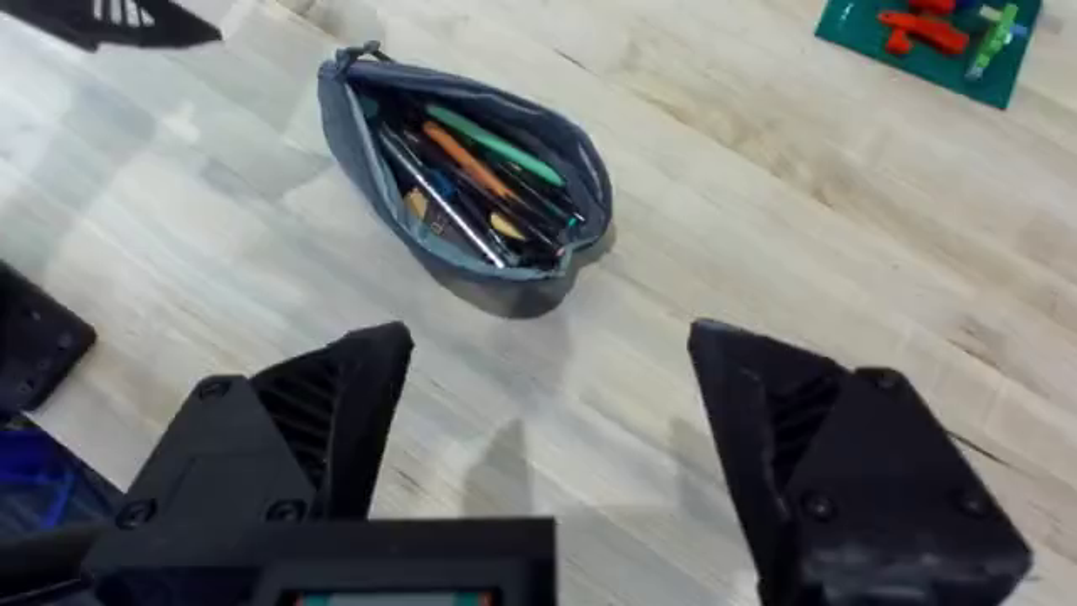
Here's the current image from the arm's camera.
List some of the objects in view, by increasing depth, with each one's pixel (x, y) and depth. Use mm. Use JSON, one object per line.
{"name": "green pen", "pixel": [460, 123], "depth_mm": 434}
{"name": "silver pen", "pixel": [397, 152], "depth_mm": 435}
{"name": "blue pencil case", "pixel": [376, 111], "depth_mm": 437}
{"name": "orange pen", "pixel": [468, 162], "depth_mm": 437}
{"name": "light green plastic clip", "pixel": [1000, 34], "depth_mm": 468}
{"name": "red plastic clip", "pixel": [939, 34], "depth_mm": 485}
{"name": "green tray", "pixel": [854, 24], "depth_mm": 503}

